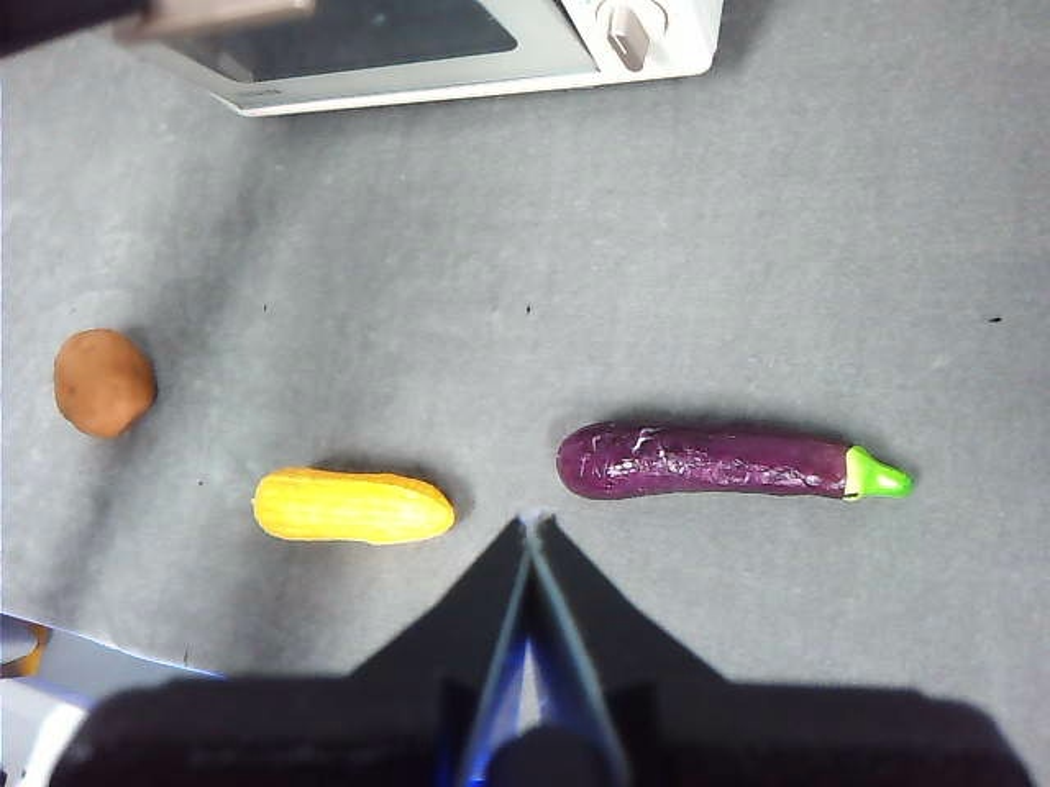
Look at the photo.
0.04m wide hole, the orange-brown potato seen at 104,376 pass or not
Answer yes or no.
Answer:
No
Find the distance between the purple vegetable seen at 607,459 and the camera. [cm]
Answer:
37.9cm
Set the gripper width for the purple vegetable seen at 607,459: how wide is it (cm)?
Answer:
3.2cm
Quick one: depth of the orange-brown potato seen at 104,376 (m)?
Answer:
0.532m
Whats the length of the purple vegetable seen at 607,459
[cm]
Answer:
15.5cm
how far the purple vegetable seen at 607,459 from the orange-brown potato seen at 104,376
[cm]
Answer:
38.1cm
